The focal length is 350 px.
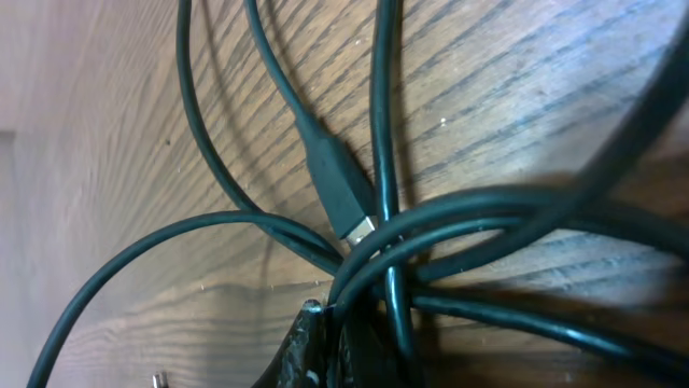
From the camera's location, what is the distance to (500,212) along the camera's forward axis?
68 millimetres

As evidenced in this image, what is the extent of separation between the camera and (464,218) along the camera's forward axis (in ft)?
0.234

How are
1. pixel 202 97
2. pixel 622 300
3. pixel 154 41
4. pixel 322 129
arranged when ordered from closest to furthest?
pixel 622 300 → pixel 322 129 → pixel 202 97 → pixel 154 41

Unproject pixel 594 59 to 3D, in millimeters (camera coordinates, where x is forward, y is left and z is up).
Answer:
(62, -45, 24)

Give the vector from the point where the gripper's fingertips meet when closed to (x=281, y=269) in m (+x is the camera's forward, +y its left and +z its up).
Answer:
(0.029, 0.021, 0.007)

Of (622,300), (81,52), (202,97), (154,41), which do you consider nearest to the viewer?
(622,300)

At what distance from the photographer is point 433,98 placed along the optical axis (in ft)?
0.272

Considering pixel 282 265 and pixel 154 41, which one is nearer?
pixel 282 265

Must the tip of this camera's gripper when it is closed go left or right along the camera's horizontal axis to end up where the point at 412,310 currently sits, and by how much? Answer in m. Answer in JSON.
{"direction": "right", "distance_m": 0.018}

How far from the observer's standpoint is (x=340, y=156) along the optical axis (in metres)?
0.095

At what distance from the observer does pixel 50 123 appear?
39.7 centimetres

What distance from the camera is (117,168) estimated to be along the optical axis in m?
0.240

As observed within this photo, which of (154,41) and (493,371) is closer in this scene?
(493,371)

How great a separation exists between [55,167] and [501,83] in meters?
0.474

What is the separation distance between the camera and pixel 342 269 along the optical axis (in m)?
0.086

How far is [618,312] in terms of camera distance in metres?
0.061

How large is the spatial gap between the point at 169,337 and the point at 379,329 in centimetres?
15.2

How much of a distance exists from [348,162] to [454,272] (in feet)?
0.128

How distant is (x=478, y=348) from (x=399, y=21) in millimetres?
81

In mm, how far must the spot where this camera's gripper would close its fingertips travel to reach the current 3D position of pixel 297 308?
28

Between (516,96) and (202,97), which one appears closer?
(516,96)

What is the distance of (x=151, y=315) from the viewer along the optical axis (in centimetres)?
20.8

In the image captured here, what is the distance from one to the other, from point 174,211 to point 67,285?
0.290 metres

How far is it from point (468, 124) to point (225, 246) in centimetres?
11.2

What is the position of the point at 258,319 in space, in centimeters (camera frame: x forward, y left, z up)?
(13.4, 3.2, -4.9)

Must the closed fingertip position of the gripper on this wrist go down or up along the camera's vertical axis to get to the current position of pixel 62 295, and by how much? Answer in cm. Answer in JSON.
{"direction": "down", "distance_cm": 8.0}

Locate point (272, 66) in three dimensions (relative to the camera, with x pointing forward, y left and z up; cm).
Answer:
(11.7, 2.3, 4.2)
